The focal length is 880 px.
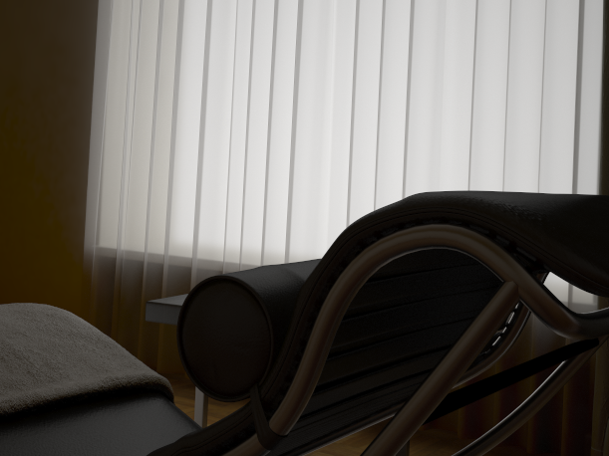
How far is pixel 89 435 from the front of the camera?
58.6 inches

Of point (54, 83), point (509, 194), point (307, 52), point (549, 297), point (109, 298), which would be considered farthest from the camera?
point (54, 83)

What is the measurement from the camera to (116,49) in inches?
140

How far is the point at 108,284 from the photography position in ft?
11.9

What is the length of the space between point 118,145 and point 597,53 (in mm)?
1952

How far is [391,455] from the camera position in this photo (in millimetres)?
799

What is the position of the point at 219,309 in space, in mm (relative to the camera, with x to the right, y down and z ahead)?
(-87, 83, 911)

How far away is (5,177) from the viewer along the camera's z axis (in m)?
4.11

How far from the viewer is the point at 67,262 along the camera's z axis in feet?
12.7

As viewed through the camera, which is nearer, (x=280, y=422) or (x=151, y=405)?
(x=280, y=422)

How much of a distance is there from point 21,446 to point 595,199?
939 mm

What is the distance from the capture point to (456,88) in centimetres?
275

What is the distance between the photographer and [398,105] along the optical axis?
2856mm

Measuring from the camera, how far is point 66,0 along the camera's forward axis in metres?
3.86

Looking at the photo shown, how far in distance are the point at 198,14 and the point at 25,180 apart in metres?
1.27

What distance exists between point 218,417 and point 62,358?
1390 millimetres

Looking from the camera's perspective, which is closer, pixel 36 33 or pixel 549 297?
pixel 549 297

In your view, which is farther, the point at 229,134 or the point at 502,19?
the point at 229,134

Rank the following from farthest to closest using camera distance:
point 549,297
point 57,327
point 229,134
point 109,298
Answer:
point 109,298
point 229,134
point 57,327
point 549,297

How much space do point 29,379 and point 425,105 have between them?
1.65 m

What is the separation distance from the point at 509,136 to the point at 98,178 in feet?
5.89

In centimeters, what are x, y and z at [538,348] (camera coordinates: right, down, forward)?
(67, 35, 258)

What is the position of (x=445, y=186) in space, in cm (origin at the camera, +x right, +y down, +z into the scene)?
(44, -13, 278)
